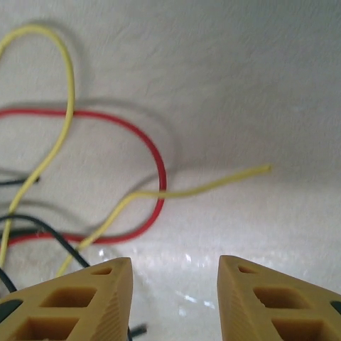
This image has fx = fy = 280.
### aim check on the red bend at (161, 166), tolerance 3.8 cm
Yes.

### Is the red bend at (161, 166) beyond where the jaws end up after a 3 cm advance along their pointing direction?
Yes.

